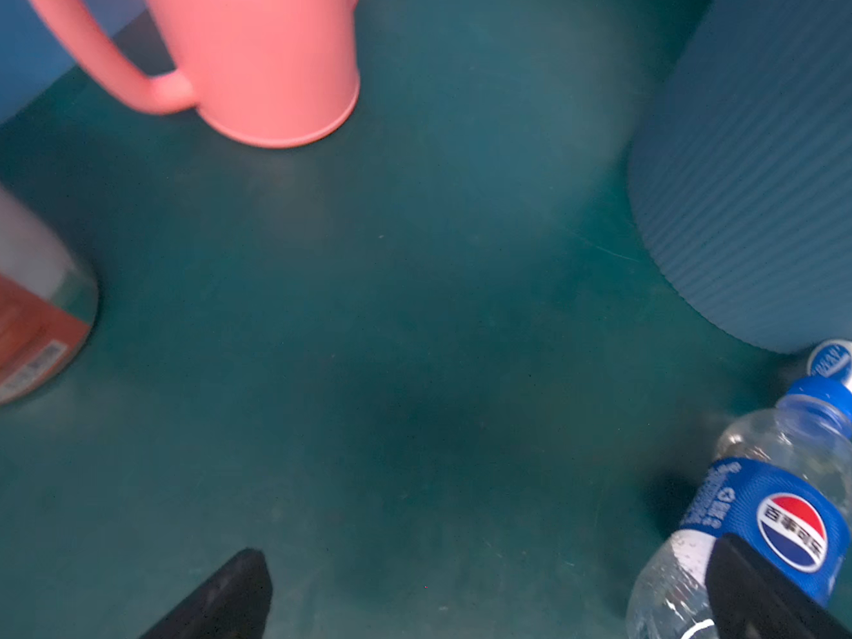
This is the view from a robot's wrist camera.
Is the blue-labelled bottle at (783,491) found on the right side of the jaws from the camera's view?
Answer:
Yep.
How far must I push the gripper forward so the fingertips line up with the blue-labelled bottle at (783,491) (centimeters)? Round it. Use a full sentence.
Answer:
In the gripper's forward direction, the gap from the tips to the blue-labelled bottle at (783,491) measures 6 centimeters.
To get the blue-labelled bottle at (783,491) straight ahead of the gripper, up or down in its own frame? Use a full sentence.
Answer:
For pointing at the blue-labelled bottle at (783,491), the required vertical shift in the gripper's frame is down.
